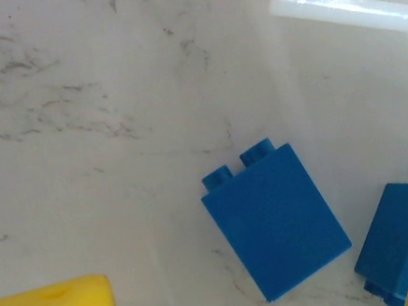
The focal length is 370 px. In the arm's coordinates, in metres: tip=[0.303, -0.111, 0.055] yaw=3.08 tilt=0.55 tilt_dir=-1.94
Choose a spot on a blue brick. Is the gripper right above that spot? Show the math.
Blue brick: pixel (275, 216)
Where the gripper would land: (250, 279)
Error right in the image ≈ 0.008 m
Error up in the image ≈ 0.020 m
Image right, in the arm's axes = (cos(yaw), sin(yaw)) = (cos(3.08), sin(3.08)) = (-0.998, 0.062)
Image up, in the arm's axes = (-sin(yaw), cos(yaw)) = (-0.062, -0.998)
Move = error right × image right + error up × image up = 0.008 × (-0.998, 0.062) + 0.020 × (-0.062, -0.998) = (-0.009, -0.019) m
New position = tip + move = (0.303, -0.111) + (-0.009, -0.019) = (0.294, -0.130) m
Distance to move = √((-0.009)² + (-0.019)²) = 0.021 m
Lined up (within 0.02 m)? 0.021 ≥ 0.02, so no
